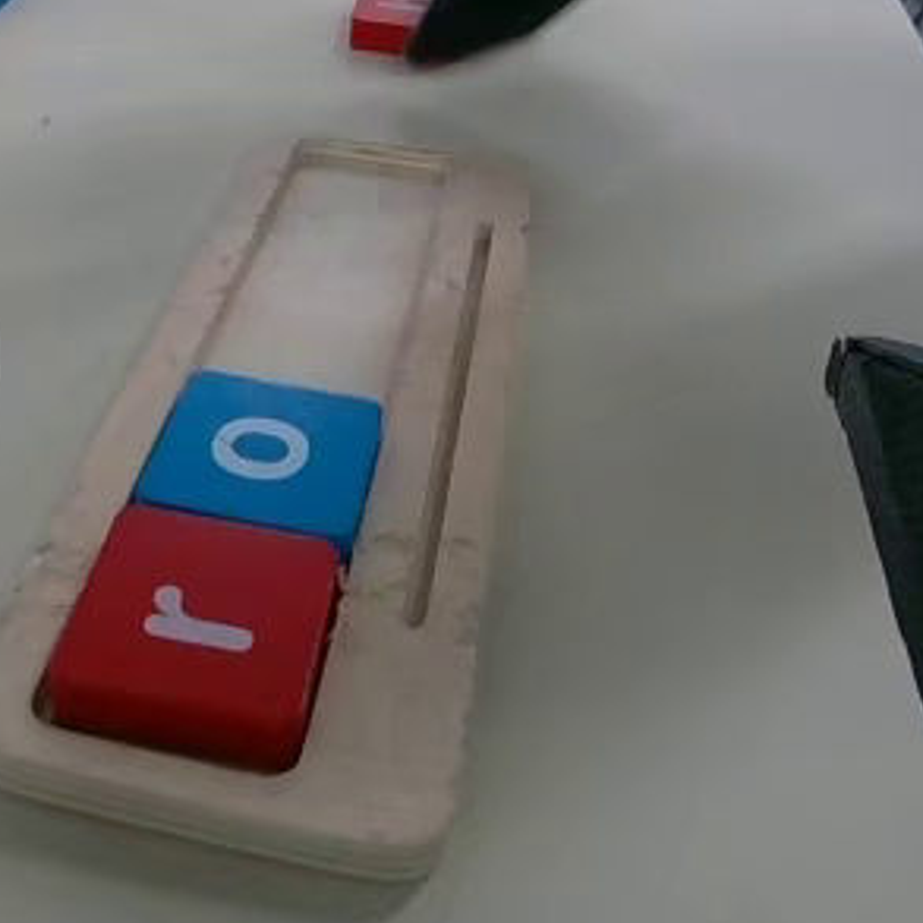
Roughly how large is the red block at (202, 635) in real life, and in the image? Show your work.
Real span ≈ 3.2 cm
Opposite edges: (75, 609), (319, 660)
Apparent span = √((319 - 75)² + (660 - 609)²) = 249 px
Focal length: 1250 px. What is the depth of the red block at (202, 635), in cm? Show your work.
Distance from the camera = focal length × real span / apparent span = 1250 × 3.2 / 249 = 16.1 cm
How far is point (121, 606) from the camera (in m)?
0.159
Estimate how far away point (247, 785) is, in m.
0.148
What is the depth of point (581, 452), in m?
0.219
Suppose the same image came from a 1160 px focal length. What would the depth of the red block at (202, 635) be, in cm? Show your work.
Distance from the camera = focal length × real span / apparent span = 1160 × 3.2 / 249 = 14.9 cm
